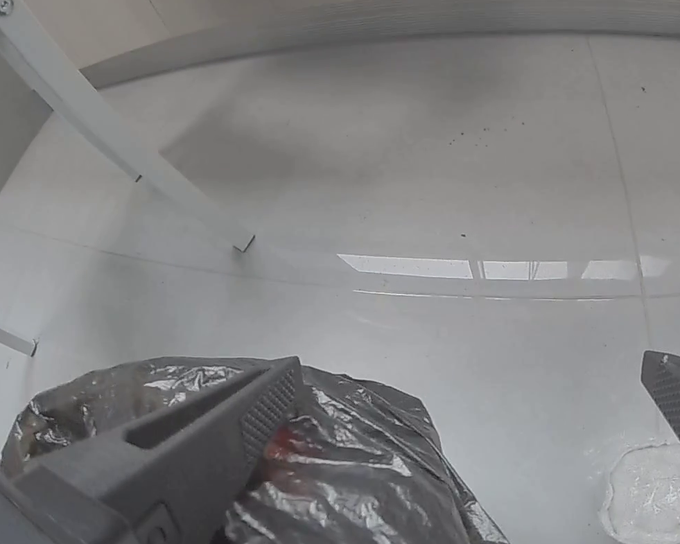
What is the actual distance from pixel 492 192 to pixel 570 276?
130 millimetres

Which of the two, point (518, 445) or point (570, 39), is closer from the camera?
point (518, 445)

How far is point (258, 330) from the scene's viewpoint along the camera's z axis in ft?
1.394

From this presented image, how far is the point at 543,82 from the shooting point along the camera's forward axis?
15.61 inches

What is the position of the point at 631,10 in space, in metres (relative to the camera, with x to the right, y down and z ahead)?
(0.423, -0.389, 0.320)

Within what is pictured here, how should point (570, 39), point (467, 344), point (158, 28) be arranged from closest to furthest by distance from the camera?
point (467, 344), point (570, 39), point (158, 28)

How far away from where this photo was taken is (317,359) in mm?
384

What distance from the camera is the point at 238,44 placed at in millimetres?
671

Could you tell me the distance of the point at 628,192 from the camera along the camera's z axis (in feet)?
0.986

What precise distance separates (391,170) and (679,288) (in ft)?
1.176

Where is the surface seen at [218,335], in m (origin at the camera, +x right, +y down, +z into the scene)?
(-0.145, 0.076, 0.445)

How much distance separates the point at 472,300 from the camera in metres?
0.340

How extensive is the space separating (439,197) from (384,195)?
69 millimetres

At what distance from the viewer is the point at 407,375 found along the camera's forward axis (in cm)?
34.2

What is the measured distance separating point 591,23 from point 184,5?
2.383ft

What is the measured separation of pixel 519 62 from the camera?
425 mm

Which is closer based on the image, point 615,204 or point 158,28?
point 615,204

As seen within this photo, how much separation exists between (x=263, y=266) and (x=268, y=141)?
213 mm

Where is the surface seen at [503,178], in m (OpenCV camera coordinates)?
(0.185, -0.104, 0.370)

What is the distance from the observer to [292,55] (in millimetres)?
635

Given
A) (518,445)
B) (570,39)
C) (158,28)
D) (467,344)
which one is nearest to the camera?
(518,445)

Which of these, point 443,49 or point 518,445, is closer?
point 518,445

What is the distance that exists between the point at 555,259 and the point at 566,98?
24.5 centimetres
